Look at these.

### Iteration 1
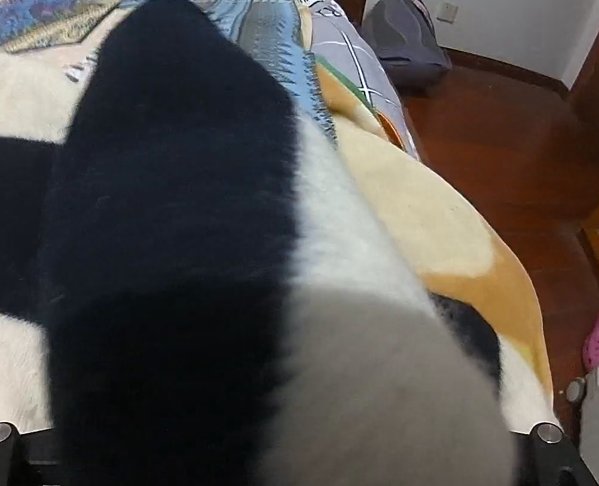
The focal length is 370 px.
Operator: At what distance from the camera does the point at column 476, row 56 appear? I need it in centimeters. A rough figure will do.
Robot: Approx. 150 cm

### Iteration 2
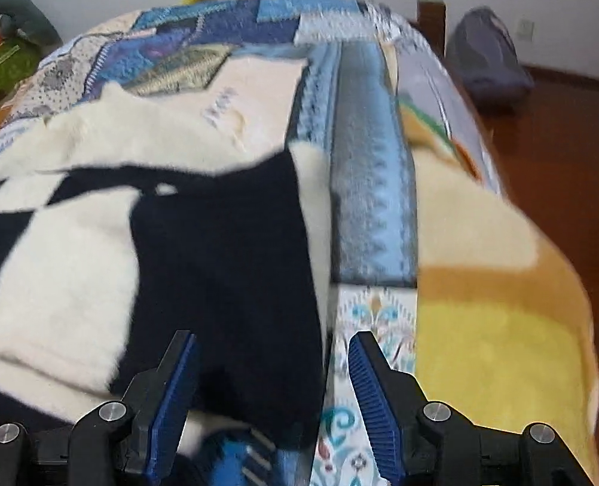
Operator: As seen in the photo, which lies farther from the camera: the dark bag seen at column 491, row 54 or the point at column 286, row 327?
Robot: The dark bag seen at column 491, row 54
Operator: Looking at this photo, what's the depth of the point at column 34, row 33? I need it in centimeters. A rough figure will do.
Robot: Approx. 118 cm
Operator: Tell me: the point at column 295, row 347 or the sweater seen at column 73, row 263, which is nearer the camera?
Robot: The point at column 295, row 347
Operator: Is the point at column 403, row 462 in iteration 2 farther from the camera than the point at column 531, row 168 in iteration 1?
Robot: Nope
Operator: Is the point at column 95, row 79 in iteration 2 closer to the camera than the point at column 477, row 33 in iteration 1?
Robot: Yep
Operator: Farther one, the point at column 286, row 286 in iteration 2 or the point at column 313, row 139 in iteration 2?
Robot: The point at column 313, row 139 in iteration 2
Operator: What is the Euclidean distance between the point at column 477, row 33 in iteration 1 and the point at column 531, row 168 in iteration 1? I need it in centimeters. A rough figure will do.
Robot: Approx. 76 cm
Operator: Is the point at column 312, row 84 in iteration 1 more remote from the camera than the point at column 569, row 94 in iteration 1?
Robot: Nope
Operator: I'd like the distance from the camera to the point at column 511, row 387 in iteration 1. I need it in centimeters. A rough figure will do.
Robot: Approx. 14 cm
